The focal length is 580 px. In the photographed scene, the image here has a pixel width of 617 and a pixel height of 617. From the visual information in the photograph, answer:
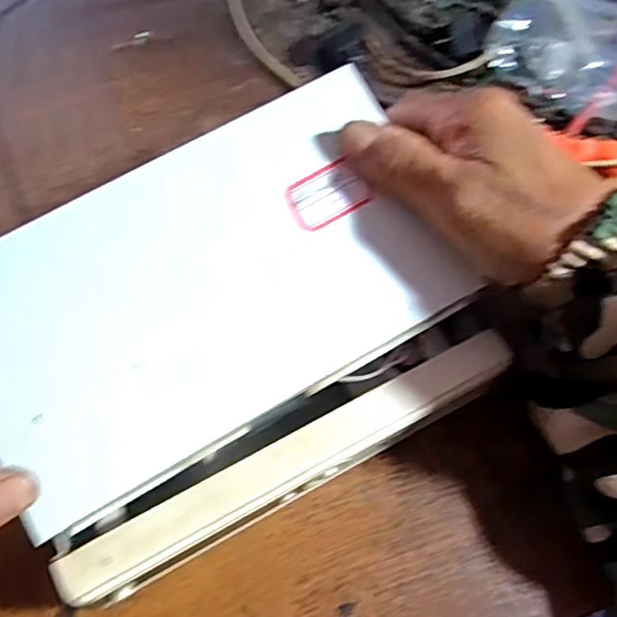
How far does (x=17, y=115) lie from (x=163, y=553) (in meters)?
0.300

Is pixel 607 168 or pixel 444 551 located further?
pixel 607 168

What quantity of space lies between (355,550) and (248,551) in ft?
0.163

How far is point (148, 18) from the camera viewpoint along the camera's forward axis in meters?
0.446

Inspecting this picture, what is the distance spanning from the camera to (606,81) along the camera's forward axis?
392mm

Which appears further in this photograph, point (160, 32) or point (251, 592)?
point (160, 32)

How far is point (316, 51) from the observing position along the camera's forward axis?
418mm

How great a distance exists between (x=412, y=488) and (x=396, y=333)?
0.081 meters

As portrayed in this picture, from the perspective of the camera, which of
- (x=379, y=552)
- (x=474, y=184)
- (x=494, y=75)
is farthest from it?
(x=494, y=75)

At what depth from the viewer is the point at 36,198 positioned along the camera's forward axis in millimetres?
353

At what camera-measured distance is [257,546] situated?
0.266 m

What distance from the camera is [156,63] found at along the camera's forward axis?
1.388 ft

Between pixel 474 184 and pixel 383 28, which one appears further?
pixel 383 28

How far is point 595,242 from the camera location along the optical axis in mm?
223

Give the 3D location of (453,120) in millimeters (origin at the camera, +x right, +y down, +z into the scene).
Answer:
(62, -79, 257)

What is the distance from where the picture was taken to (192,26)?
44.2 cm

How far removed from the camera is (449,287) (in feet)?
0.868

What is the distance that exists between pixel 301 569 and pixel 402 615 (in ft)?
0.161

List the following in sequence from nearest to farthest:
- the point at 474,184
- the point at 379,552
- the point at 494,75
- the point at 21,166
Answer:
the point at 474,184, the point at 379,552, the point at 21,166, the point at 494,75

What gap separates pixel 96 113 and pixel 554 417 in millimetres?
335

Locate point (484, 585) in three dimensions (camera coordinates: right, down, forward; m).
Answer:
(0.080, 0.126, 0.262)

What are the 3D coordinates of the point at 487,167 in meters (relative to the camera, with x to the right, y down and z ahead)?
(0.070, -0.055, 0.238)

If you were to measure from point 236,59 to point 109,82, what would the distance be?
90mm
